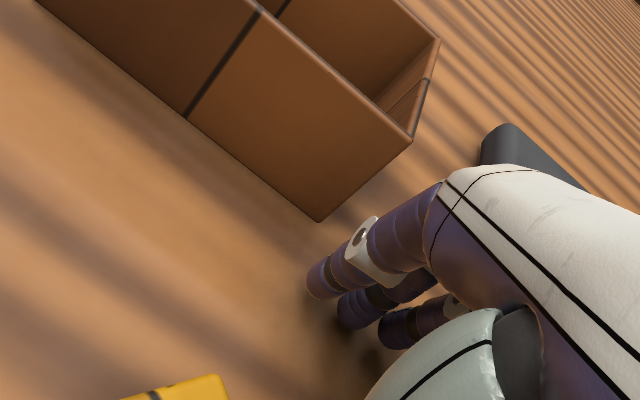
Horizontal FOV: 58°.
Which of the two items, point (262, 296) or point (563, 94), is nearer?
point (262, 296)

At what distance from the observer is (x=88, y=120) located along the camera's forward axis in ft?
0.645

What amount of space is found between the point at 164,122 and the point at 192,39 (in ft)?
0.112

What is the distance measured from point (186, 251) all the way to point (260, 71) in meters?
0.067

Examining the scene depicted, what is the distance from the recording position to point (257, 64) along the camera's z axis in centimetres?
20.1

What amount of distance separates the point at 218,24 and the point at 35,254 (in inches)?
3.70

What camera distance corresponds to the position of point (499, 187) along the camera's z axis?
0.355 feet

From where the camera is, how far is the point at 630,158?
0.588m

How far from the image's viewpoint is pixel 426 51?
0.890ft

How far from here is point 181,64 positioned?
210mm

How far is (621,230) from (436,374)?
3.3 centimetres

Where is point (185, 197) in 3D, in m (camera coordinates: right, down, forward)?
(-0.047, -0.001, 0.204)

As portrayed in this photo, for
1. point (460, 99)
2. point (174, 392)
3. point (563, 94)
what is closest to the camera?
point (174, 392)

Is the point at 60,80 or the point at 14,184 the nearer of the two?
the point at 14,184

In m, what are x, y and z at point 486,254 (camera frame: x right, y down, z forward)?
(0.028, 0.009, 0.097)

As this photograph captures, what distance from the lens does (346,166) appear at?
217mm

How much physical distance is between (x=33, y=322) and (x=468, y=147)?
284 millimetres

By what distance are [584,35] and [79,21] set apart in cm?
75.5

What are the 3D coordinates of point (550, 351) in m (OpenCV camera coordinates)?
(0.028, 0.019, 0.071)

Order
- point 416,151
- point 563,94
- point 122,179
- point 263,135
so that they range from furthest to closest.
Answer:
point 563,94, point 416,151, point 263,135, point 122,179

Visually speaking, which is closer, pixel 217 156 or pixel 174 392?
pixel 174 392

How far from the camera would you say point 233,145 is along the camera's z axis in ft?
0.739

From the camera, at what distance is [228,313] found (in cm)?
18.8
